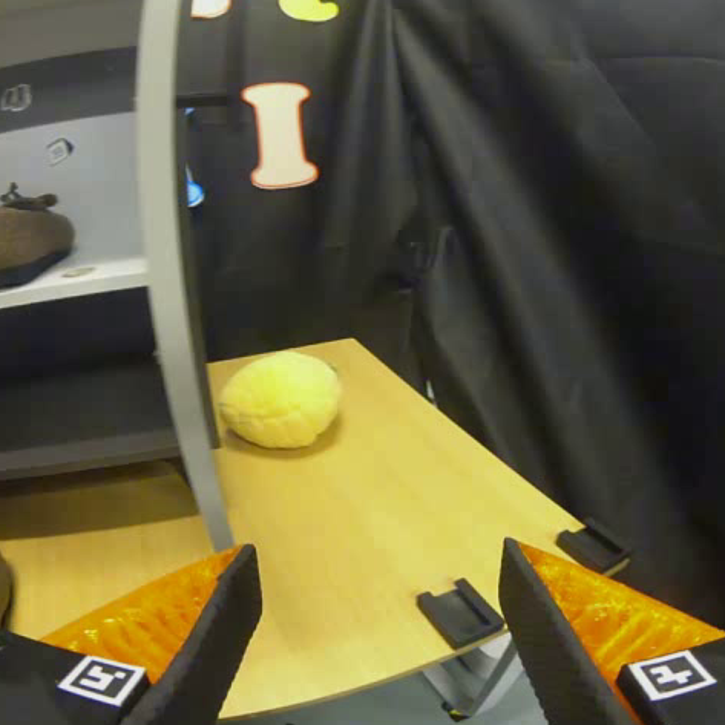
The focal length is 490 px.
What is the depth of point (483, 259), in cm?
102.1
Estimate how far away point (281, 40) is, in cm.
96.3
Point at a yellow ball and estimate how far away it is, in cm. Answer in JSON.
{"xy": [282, 391], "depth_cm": 68.7}
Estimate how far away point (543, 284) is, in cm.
92.5
